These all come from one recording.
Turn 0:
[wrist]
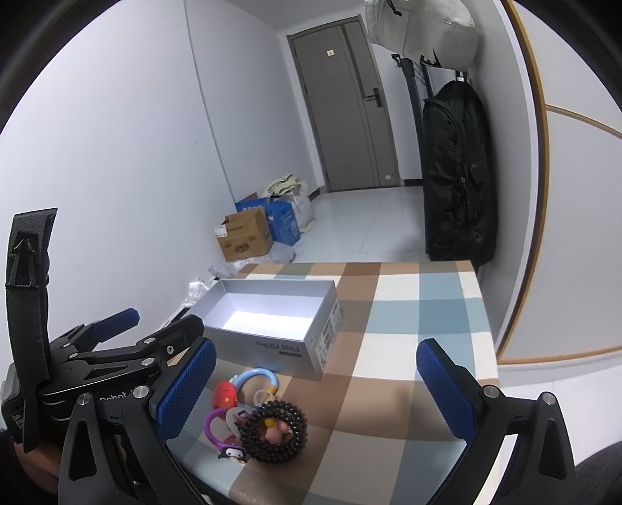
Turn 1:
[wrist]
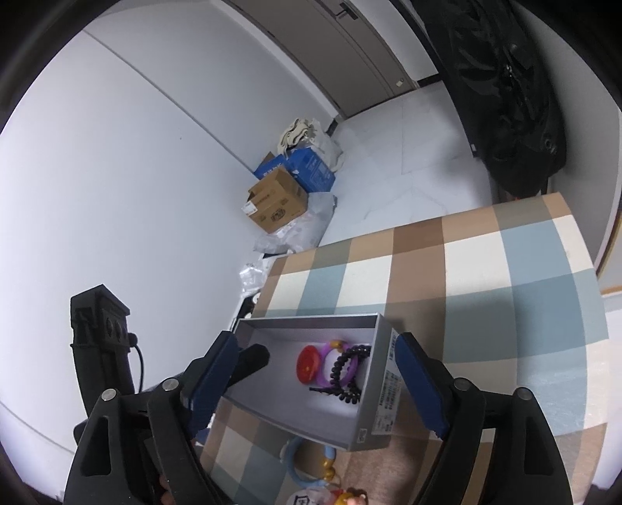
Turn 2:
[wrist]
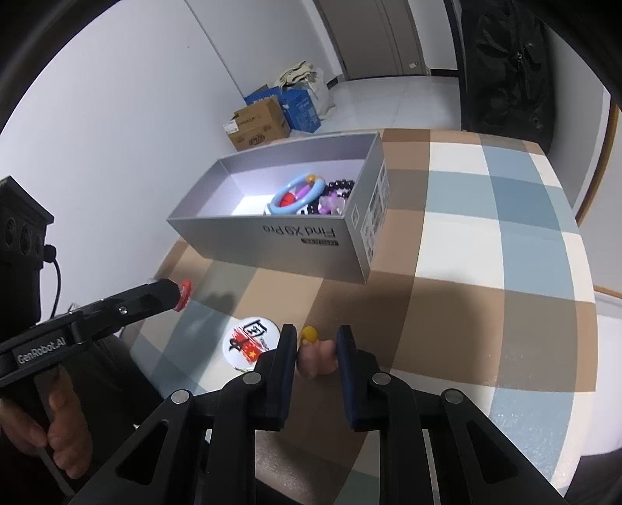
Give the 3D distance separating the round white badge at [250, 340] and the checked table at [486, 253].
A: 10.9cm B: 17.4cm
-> B
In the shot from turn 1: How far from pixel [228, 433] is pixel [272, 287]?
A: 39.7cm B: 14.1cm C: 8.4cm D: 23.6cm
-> D
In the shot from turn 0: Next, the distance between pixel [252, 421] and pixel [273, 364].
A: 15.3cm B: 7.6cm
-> B
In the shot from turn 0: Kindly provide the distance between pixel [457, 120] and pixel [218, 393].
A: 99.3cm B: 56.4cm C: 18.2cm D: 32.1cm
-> B
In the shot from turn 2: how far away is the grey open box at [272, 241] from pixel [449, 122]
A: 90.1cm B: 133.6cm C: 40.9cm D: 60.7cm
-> B
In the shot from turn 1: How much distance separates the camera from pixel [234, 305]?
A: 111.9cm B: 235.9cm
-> A
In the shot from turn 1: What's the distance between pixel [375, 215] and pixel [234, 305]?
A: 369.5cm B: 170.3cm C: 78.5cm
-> C
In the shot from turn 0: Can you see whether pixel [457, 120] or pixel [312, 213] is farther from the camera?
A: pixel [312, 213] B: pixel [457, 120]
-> A
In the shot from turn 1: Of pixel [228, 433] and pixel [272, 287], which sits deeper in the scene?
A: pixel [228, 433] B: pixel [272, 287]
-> B
